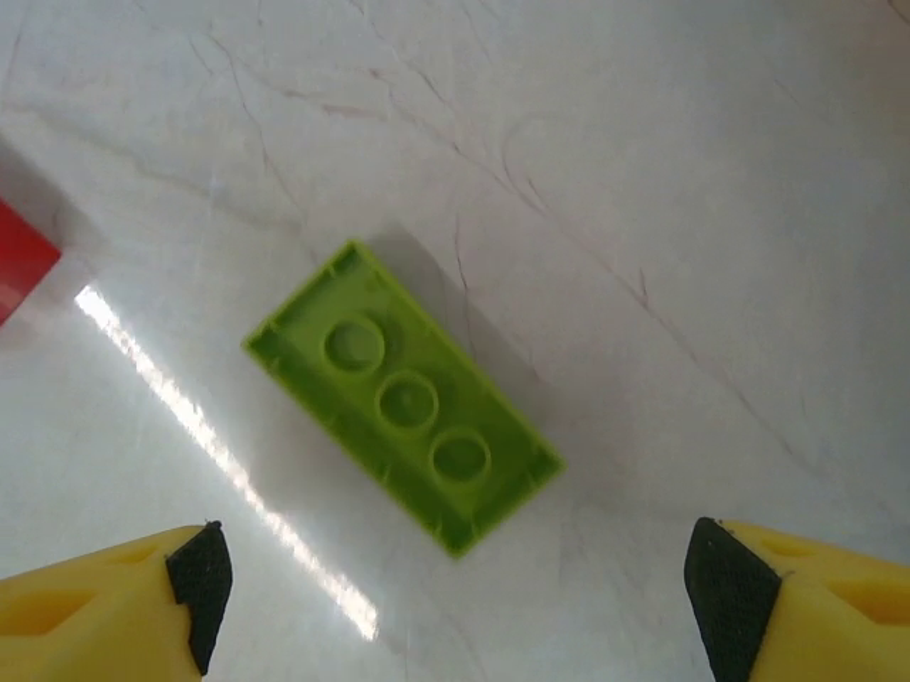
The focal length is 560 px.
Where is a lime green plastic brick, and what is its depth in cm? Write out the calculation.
Position in the image: (349, 344)
Edge pixels: (299, 291), (508, 513)
Size in pixels = √((508 - 299)² + (513 - 291)²) = 305 px
Real size ≈ 6.3 cm
Distance from the camera = focal length × real size / size in pixels = 560 × 6.3 / 305 = 11.6 cm
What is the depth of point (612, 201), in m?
0.12
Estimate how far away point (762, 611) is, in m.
0.07
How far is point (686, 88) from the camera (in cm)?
11.8
